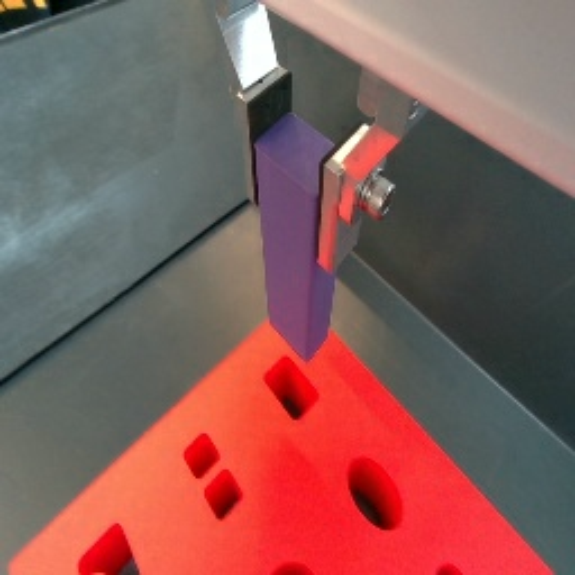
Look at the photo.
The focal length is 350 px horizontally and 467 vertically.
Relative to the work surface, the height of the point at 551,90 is 9.7 in.
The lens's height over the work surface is 10.8 in.
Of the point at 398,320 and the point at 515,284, the point at 515,284 is higher.
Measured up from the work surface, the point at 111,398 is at 0.0 in.
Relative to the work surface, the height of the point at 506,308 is 1.9 in.
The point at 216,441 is 1.9 in above the work surface.
